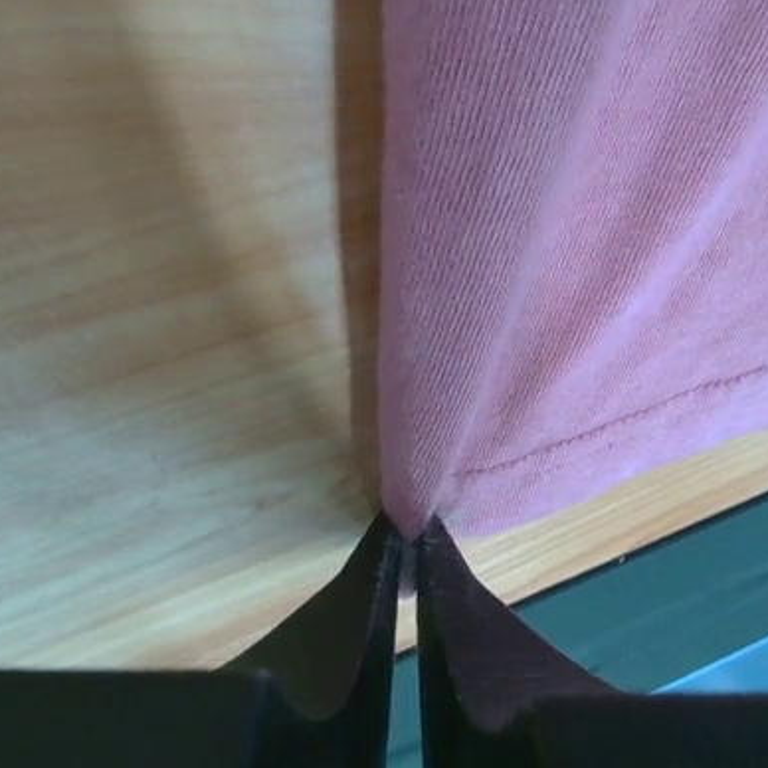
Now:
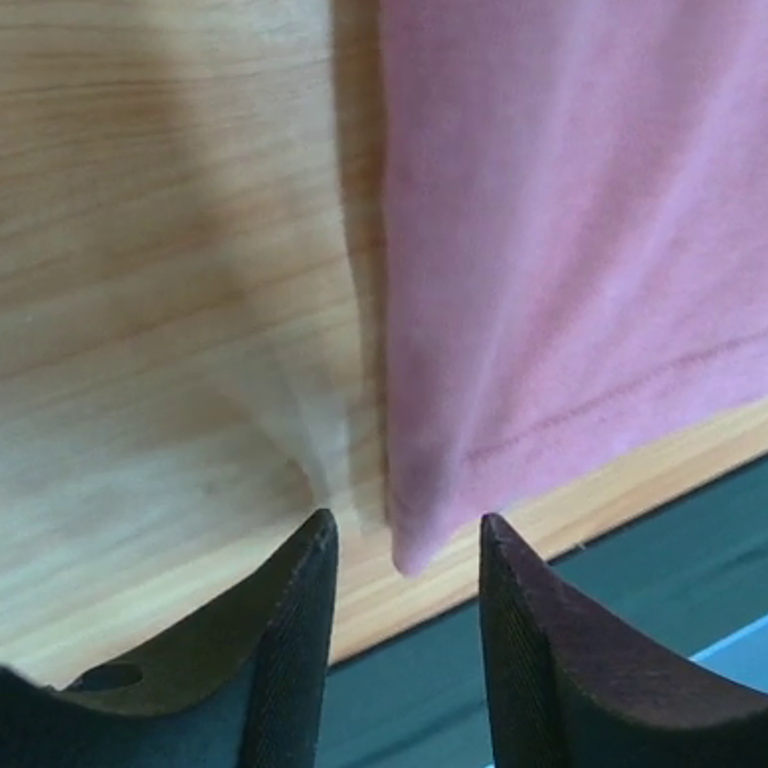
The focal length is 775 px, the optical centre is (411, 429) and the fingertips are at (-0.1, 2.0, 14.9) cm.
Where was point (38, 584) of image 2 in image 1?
[78, 594]
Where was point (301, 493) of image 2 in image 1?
[353, 508]
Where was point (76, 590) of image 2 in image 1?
[116, 600]
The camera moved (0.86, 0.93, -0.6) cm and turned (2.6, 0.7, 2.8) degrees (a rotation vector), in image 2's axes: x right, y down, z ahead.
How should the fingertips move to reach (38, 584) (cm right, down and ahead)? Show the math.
Match in image 1: (78, 594)
Lens distortion: small
With the camera's turn undone = (78, 594) rotated by (-2.6, -0.7, -2.8) degrees = (72, 649)
Disparity in y = 649 − 584 = 65 px
Pixels from centre = 649 − 429 = 220 px
Depth = (focal length × move down − pixels from centre × move ahead) ÷ disparity = (775 × 0.93 − 220 × (-0.6)) ÷ 65 = (720.75 − (-132)) ÷ 65 = 852.75 ÷ 65 = 13.1 cm
Right of the camera = (x − centre x) × depth ÷ focal length = (38 − 411) × 13.1 ÷ 775 = -6.3 cm
Down from the camera = (y − centre y) × depth ÷ focal length = (584 − 429) × 13.1 ÷ 775 = 2.6 cm
From the fingertips = (right, down, depth) − fingertips = (-6.3, 2.6, 13.1) − (-0.1, 2.0, 14.9) = (-6.2, 0.6, -1.8) cm
Would the fingertips close on that exact spot? no
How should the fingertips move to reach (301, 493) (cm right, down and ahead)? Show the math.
Match in image 1: (353, 508)
Lens distortion: small
With the camera's turn undone = (353, 508) rotated by (-2.6, -0.7, -2.8) degrees = (348, 547)
Disparity in y = 547 − 493 = 54 px
Pixels from centre = 547 − 429 = 118 px
Depth = (focal length × move down − pixels from centre × move ahead) ÷ disparity = (775 × 0.93 − 118 × (-0.6)) ÷ 54 = (720.75 − (-70.8)) ÷ 54 = 791.55 ÷ 54 = 14.7 cm
Right of the camera = (x − centre x) × depth ÷ focal length = (301 − 411) × 14.7 ÷ 775 = -2.1 cm
Down from the camera = (y − centre y) × depth ÷ focal length = (493 − 429) × 14.7 ÷ 775 = 1.2 cm
From the fingertips = (right, down, depth) − fingertips = (-2.1, 1.2, 14.7) − (-0.1, 2.0, 14.9) = (-2.0, -0.8, -0.2) cm
Would the fingertips close on that exact spot? yes
